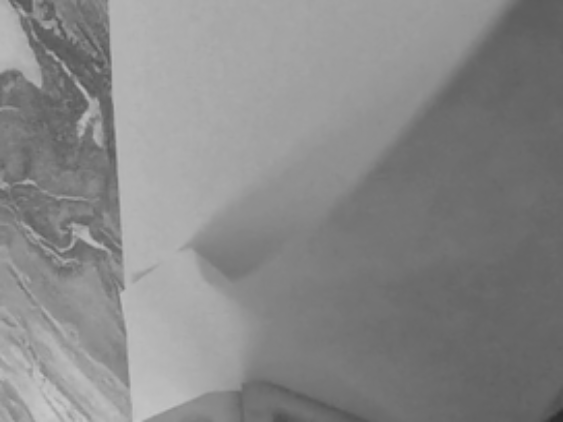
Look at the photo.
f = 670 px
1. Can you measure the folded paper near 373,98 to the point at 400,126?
0.4 cm
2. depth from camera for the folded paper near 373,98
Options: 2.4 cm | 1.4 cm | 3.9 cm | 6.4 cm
6.4 cm
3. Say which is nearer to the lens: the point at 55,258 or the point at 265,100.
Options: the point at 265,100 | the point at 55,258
the point at 265,100
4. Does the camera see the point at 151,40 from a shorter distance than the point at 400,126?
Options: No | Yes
No
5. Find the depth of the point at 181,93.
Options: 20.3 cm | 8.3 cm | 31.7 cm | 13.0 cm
8.3 cm
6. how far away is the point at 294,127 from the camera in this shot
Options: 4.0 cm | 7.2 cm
7.2 cm
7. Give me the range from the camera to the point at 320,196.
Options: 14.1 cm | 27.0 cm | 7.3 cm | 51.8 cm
7.3 cm
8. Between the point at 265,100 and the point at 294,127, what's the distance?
0.5 cm
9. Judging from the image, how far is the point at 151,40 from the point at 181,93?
0.8 cm
